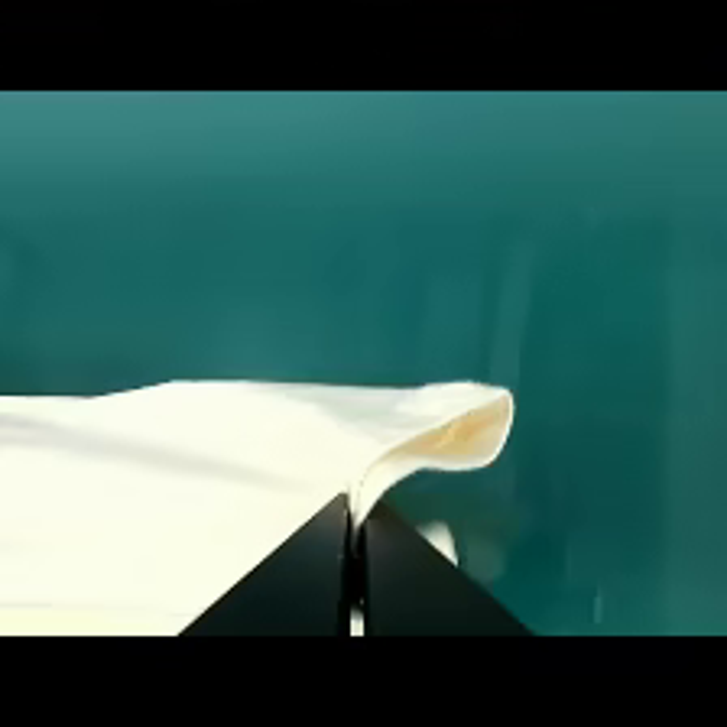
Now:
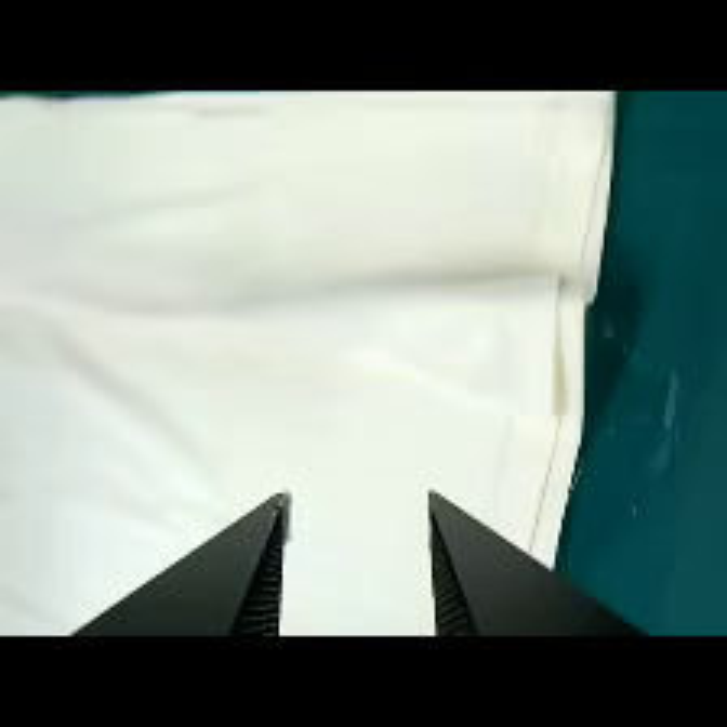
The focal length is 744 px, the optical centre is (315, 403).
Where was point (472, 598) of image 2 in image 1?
on the gripper
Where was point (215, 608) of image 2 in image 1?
on the gripper
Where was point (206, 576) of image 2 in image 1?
on the gripper
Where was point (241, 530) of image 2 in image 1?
on the gripper
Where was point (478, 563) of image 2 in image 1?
on the gripper
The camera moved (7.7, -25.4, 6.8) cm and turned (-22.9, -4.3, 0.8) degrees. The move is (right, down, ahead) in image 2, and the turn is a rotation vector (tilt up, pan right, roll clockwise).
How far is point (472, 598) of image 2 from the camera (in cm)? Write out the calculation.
In image 1: it moves with the camera, so can't triangulate
Estimated depth ≈ 14.0 cm
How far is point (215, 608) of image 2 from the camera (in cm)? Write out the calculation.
In image 1: it moves with the camera, so can't triangulate
Estimated depth ≈ 11.0 cm
